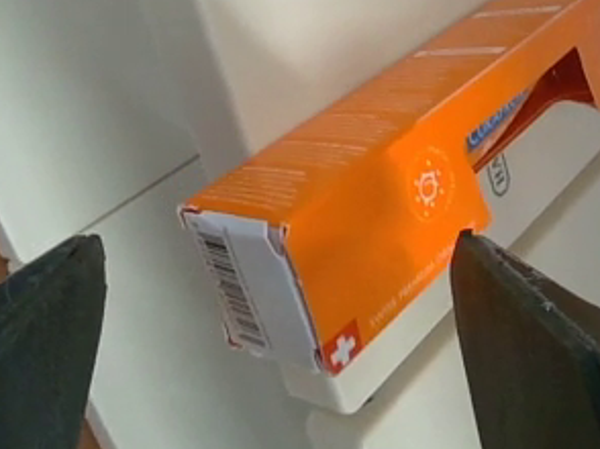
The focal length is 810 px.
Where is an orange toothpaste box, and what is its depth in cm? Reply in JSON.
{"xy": [323, 235], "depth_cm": 15.7}
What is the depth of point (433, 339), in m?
0.241
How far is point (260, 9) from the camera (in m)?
0.181
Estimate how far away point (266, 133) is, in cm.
18.5
